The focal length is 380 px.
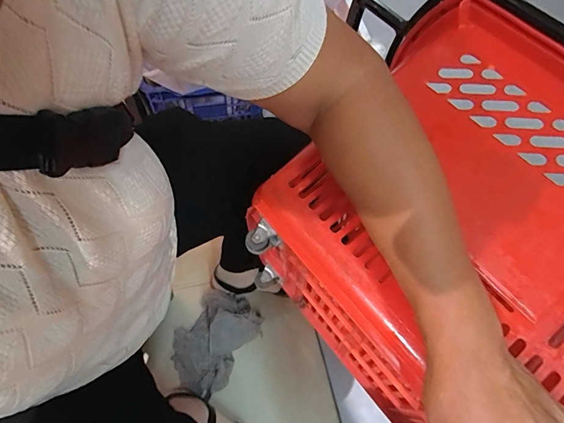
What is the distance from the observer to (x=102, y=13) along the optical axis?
203mm

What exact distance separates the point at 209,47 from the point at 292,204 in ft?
0.541

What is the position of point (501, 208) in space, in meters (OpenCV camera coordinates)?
(0.196, -0.002, 0.338)

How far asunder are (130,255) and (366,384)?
12.77 inches

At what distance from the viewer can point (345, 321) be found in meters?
0.375

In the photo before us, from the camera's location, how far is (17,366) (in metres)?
0.239

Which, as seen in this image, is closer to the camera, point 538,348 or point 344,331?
point 538,348

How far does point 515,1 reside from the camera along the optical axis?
37.7 cm

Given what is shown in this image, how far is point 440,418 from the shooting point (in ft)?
0.842

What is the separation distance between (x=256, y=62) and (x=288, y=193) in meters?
0.142

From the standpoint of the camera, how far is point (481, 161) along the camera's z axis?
0.356 meters

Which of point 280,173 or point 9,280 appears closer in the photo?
point 9,280

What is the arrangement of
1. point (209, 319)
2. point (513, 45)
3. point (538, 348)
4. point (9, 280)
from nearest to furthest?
1. point (9, 280)
2. point (538, 348)
3. point (513, 45)
4. point (209, 319)

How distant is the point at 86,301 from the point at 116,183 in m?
0.090

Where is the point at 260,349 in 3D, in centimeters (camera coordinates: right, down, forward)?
(-4.6, 30.0, 82.2)

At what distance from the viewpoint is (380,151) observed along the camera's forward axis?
27.5cm

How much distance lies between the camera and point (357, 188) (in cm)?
29.3

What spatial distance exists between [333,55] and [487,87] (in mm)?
204

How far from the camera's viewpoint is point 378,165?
0.278 metres

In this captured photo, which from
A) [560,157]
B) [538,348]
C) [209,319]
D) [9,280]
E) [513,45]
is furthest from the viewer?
[209,319]

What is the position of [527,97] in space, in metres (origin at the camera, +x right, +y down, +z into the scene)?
(0.242, -0.112, 0.374)

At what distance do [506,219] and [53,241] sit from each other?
0.359 m

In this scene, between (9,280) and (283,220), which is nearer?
(9,280)
